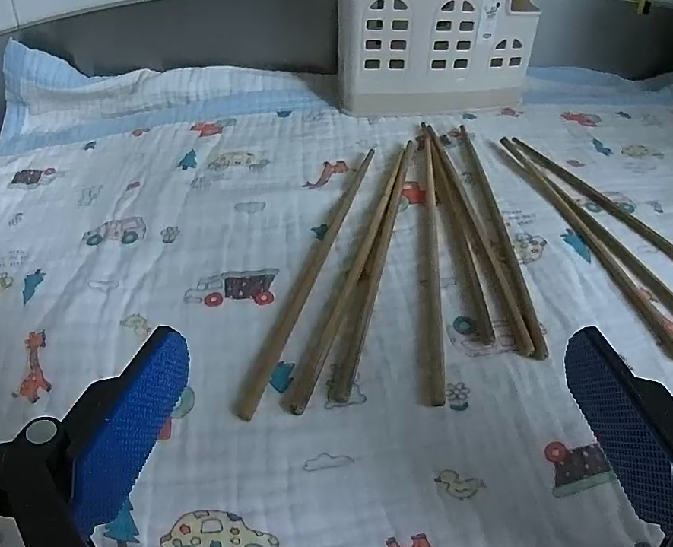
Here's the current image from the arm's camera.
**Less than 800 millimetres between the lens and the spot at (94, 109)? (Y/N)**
Y

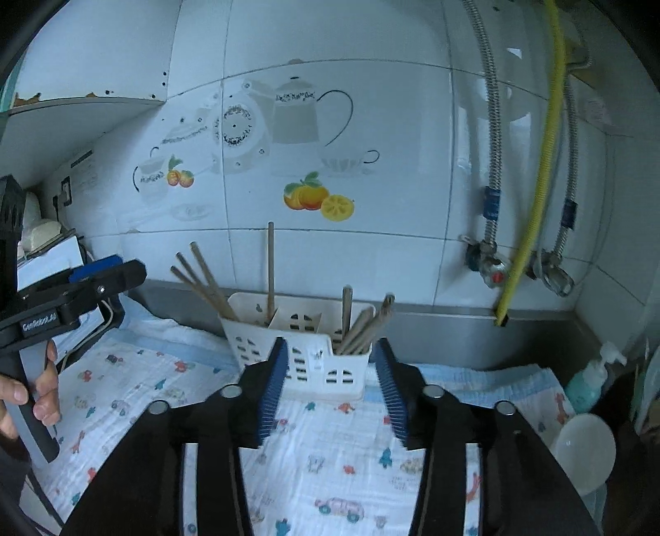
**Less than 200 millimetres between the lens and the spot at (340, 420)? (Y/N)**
N

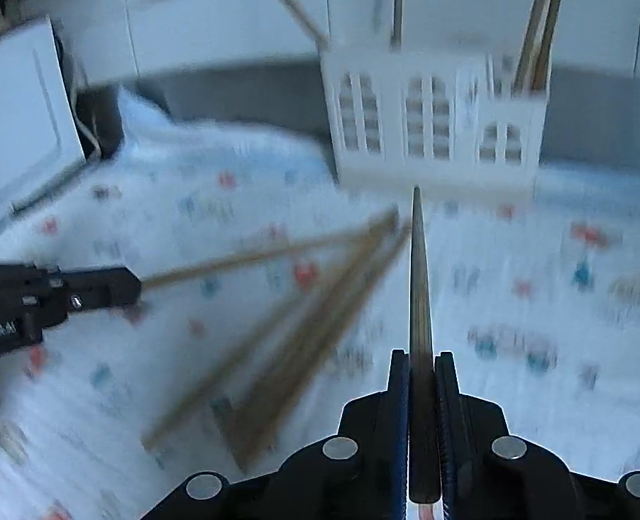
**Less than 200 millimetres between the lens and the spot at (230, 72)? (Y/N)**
N

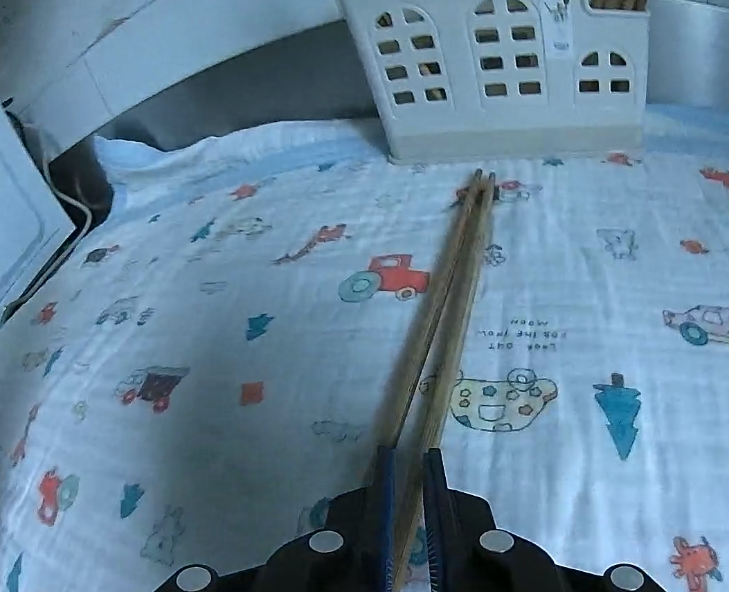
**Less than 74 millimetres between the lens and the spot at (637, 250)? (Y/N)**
N

